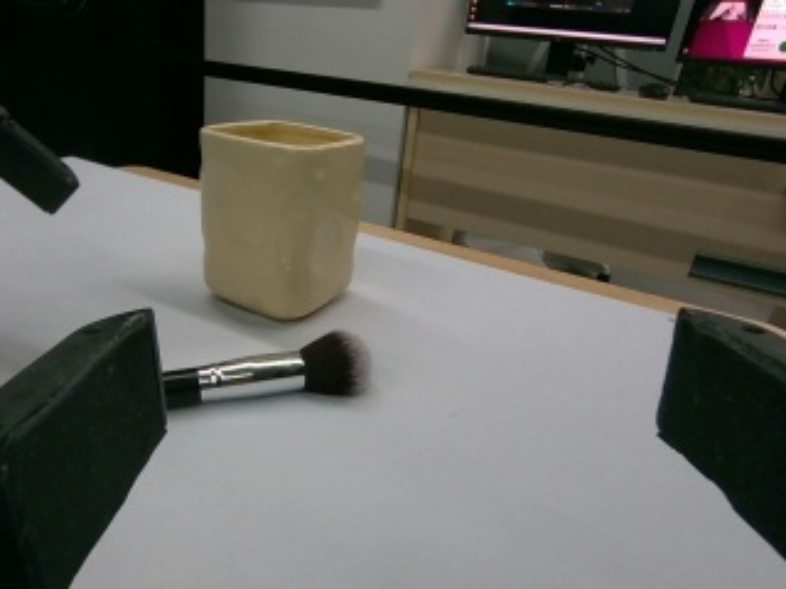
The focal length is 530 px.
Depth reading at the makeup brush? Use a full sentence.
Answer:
The distance between the lens and the makeup brush is 27.0 centimeters.
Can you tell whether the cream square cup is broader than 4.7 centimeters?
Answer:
yes
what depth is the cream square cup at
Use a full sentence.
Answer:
From the lens, the cream square cup is about 29.3 centimeters away.
